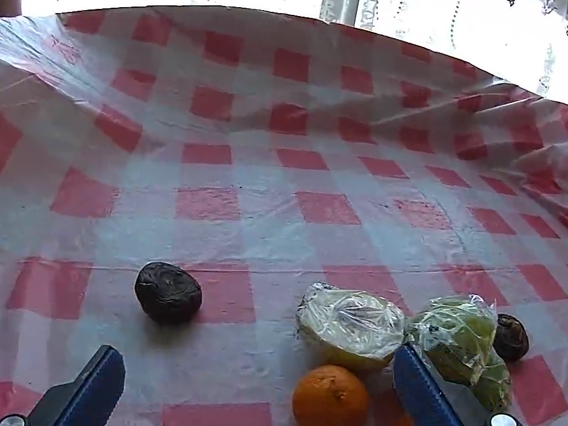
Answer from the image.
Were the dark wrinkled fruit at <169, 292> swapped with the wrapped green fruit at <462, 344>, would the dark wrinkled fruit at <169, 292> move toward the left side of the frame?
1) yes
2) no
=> 2
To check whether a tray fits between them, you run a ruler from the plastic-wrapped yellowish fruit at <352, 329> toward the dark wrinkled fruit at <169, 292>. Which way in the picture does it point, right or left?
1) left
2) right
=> 1
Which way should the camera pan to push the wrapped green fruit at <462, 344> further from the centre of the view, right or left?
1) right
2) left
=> 2
